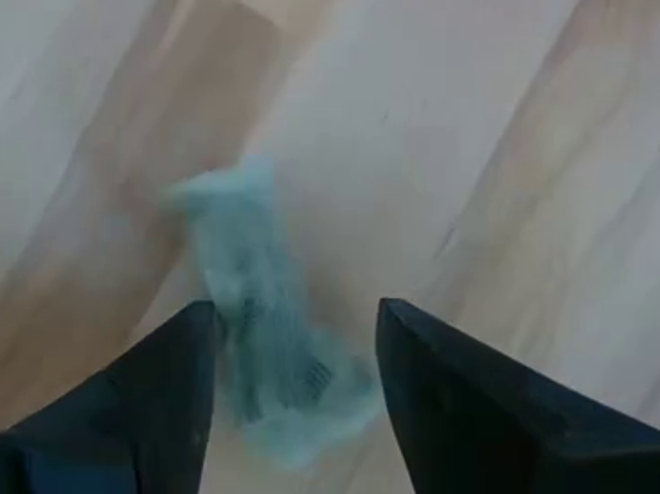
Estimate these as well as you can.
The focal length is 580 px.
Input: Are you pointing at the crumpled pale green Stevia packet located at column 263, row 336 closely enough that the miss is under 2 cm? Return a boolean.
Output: True
